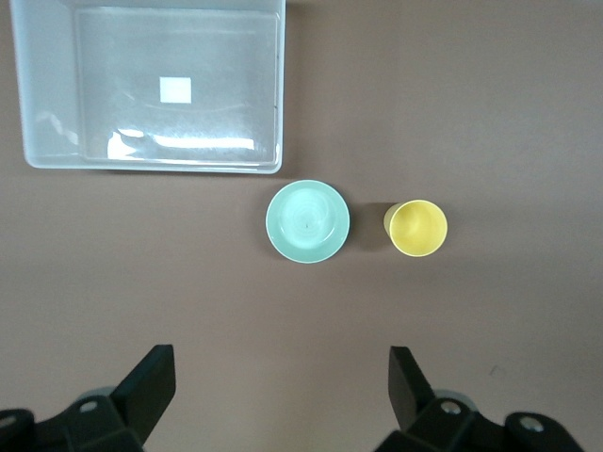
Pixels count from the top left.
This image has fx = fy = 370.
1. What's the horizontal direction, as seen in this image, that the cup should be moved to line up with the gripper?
left
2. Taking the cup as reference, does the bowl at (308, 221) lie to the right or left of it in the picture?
left
